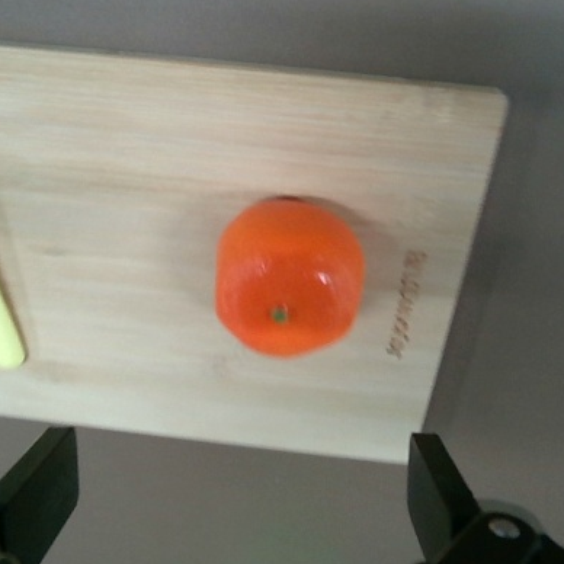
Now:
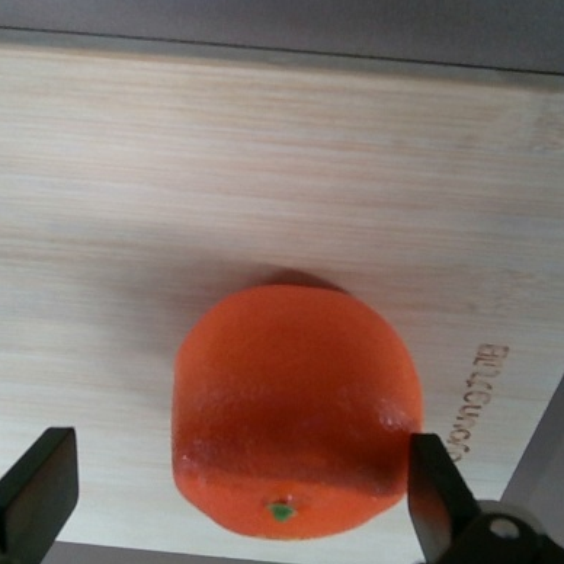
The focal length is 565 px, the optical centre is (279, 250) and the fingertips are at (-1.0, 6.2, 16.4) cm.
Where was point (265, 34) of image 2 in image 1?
[277, 56]
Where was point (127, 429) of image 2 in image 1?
[177, 322]
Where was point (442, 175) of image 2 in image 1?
[375, 135]
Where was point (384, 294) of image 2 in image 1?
[346, 214]
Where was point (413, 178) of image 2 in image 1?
[359, 136]
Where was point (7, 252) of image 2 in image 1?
[117, 184]
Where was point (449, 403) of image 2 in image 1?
[391, 297]
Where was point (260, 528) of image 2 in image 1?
[269, 336]
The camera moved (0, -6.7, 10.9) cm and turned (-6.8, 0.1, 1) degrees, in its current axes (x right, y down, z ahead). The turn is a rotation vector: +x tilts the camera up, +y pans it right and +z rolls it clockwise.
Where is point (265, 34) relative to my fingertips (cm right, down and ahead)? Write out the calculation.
In image 1: (277, 56)
Lens distortion: small
Corrected for the turn = (277, 56) rotated by (6.8, -0.1, -1) degrees = (272, -22)
Shift in y = -22 - 34 = -56 px
Pixels from centre = -22 - 250 = -272 px
Depth = (focal length * move down - pixels from centre * move ahead) / shift = (565 * (-6.7) - (-272) * 10.9) / (-56) = (-3785.5 - (-2964.8)) / (-56) = -820.7 / (-56) = 14.7 cm
Right of the camera = (x - centre x) * depth / focal length = (265 - 279) * 14.7 / 565 = -0.4 cm
Down from the camera = (y - centre y) * depth / focal length = (34 - 250) * 14.7 / 565 = -5.6 cm
Offset = (right, down, depth) - fingertips = (-0.4, -5.6, 14.7) - (-1.0, 6.2, 16.4) = (0.6, -11.8, -1.7) cm
Would the fingertips close on that exact spot? no
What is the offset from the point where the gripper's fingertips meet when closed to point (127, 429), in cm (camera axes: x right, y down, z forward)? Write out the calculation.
In image 1: (177, 322)
Lens distortion: small
Corrected for the turn = (177, 322) rotated by (6.8, -0.1, -1) degrees = (177, 256)
Shift in y = 256 - 429 = -173 px
Pixels from centre = 256 - 250 = 6 px
Depth = (focal length * move down - pixels from centre * move ahead) / shift = (565 * (-6.7) - 6 * 10.9) / (-173) = (-3785.5 - 65.4) / (-173) = -3850.9 / (-173) = 22.3 cm
Right of the camera = (x - centre x) * depth / focal length = (127 - 279) * 22.3 / 565 = -6.0 cm
Down from the camera = (y - centre y) * depth / focal length = (429 - 250) * 22.3 / 565 = 7.1 cm
Offset = (right, down, depth) - fingertips = (-6.0, 7.1, 22.3) - (-1.0, 6.2, 16.4) = (-5.0, 0.9, 5.9) cm
Would the fingertips close on that exact spot? no
